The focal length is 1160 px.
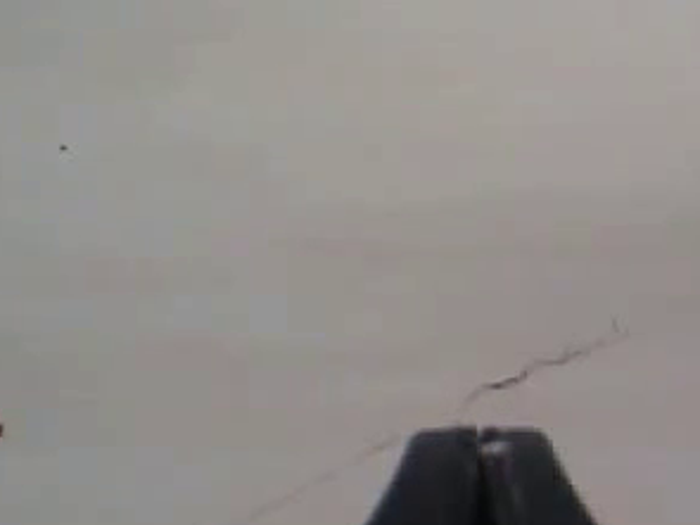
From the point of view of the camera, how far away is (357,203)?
47.5cm

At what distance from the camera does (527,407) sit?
37.3 centimetres

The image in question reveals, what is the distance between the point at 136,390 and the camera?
399 millimetres

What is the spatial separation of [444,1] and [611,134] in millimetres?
162

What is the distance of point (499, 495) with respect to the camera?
10.0 centimetres

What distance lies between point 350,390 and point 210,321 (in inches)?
2.54

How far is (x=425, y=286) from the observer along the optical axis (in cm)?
42.8

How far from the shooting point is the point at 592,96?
528 millimetres

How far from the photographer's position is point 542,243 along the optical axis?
0.442 meters

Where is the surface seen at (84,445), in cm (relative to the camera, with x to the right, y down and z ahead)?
(-8.2, 5.7, 38.2)

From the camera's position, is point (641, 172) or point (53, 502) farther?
point (641, 172)

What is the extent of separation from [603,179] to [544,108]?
63 millimetres

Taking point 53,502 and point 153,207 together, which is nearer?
point 53,502

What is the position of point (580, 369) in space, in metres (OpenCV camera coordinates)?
(0.076, 0.036, 0.385)

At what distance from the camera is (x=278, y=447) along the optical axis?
0.371m

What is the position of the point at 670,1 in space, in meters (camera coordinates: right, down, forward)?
(0.169, -0.138, 0.601)

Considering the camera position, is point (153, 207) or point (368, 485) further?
point (153, 207)

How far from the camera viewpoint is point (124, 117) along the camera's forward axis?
54.7cm

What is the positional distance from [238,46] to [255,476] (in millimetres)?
292

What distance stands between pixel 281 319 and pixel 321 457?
6.9cm

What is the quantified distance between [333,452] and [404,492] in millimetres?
269
